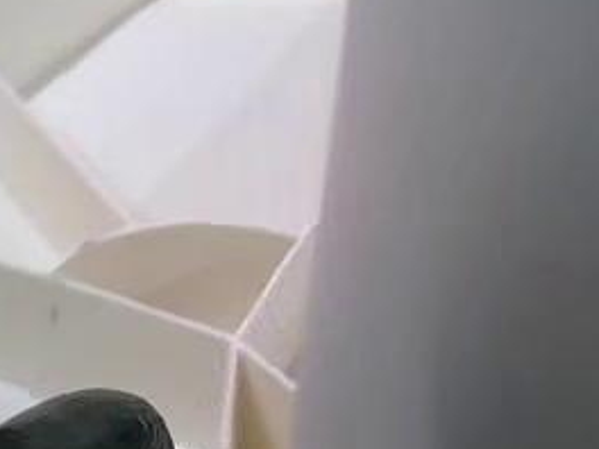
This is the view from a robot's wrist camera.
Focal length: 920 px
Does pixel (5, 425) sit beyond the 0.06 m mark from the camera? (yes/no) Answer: Yes.
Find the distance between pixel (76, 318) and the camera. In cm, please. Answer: That's 14 cm.
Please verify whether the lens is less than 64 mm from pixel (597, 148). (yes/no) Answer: Yes.
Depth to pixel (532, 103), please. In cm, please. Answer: 4 cm, roughly.
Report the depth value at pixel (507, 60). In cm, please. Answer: About 4 cm.
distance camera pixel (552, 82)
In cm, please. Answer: That's 4 cm.
